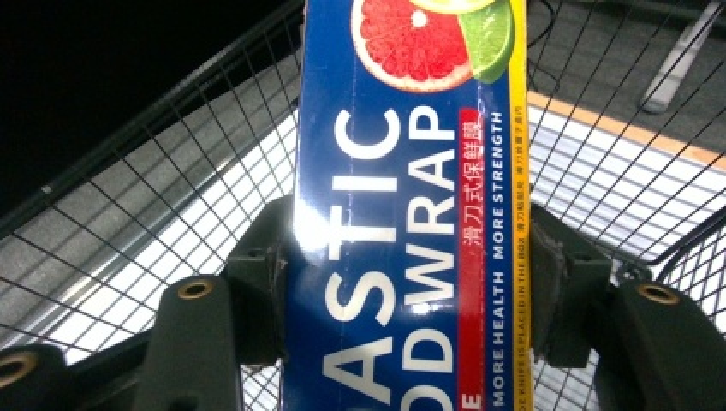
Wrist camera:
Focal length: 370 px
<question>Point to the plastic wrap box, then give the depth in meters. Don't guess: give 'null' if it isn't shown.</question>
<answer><411, 213>, 0.068 metres</answer>
